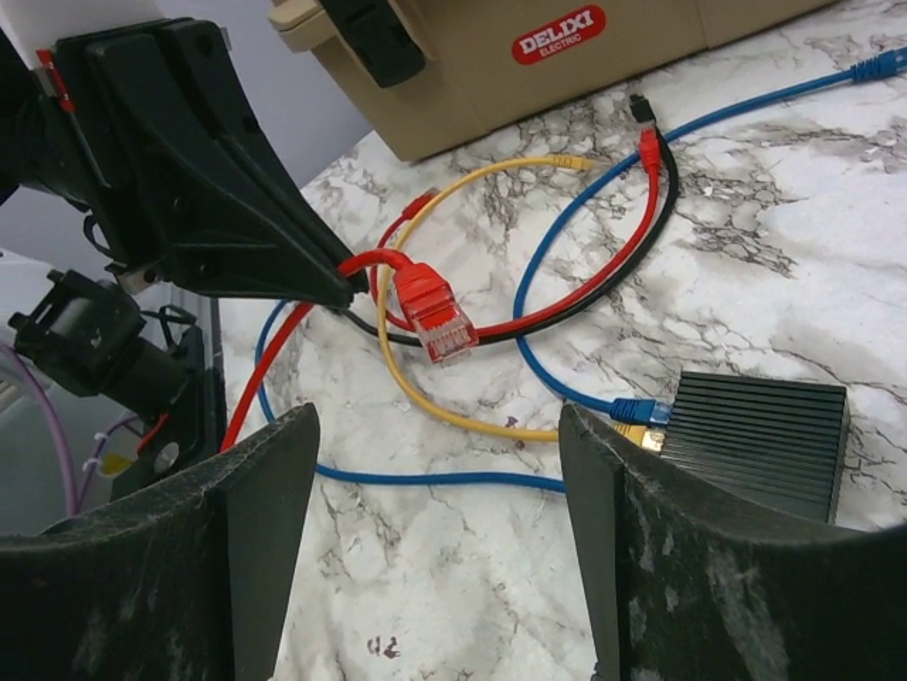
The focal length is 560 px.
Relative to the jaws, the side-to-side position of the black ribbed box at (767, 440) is 13.2 cm to the right.
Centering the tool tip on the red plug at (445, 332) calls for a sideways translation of 0.3 cm to the right.
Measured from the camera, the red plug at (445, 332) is 12.8 cm away.
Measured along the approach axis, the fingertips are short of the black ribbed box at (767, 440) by 3.3 cm.
